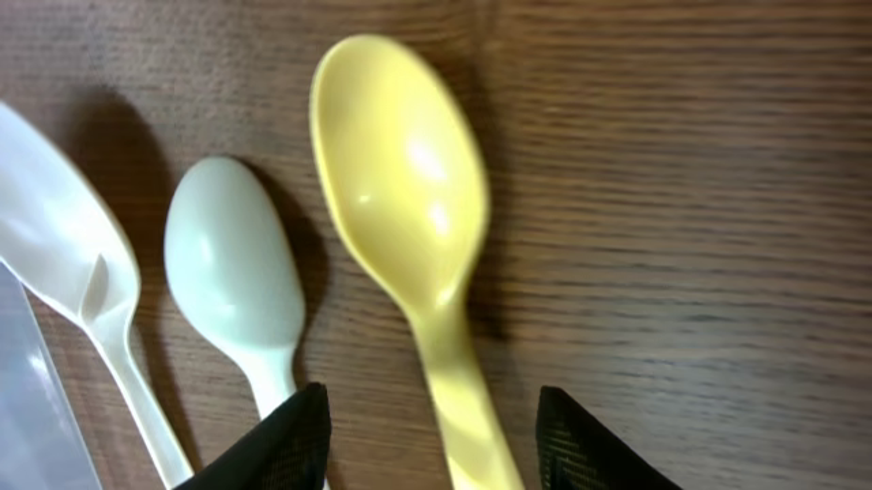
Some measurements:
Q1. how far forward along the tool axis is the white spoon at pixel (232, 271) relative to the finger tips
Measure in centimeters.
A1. 1.8 centimetres

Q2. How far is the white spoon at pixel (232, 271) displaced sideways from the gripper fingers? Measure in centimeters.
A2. left: 4.6 centimetres

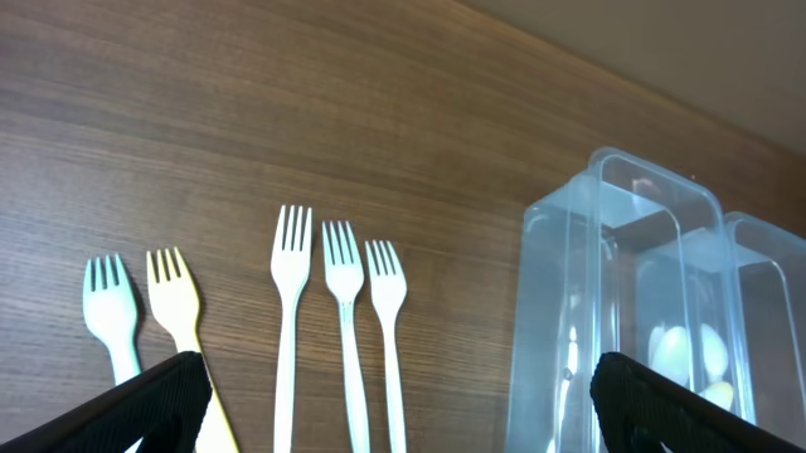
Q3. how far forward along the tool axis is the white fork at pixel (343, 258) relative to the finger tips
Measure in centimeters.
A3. 19.0 centimetres

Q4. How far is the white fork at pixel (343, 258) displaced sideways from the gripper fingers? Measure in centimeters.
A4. left: 4.4 centimetres

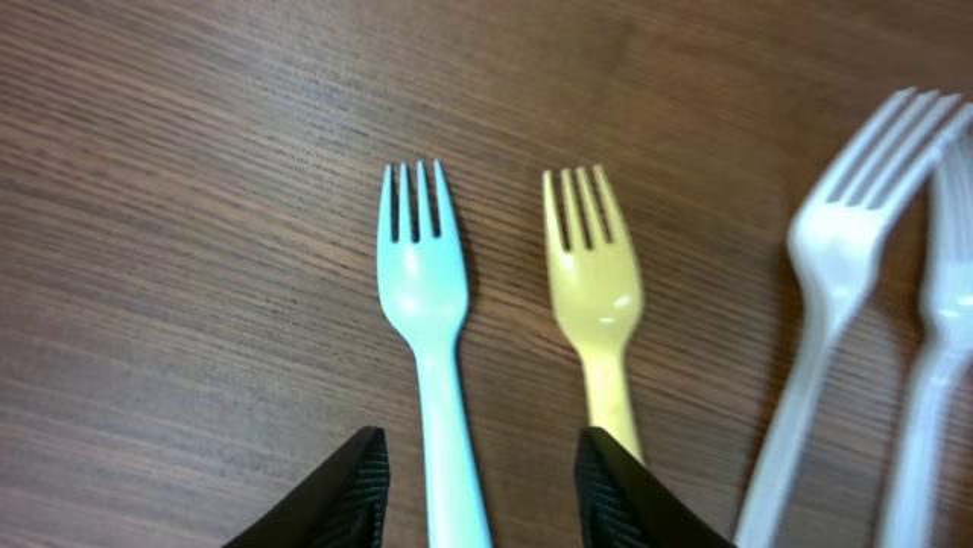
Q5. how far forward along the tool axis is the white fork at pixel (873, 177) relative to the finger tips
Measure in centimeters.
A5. 7.2 centimetres

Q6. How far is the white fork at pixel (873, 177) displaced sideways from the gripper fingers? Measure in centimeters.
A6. right: 11.5 centimetres

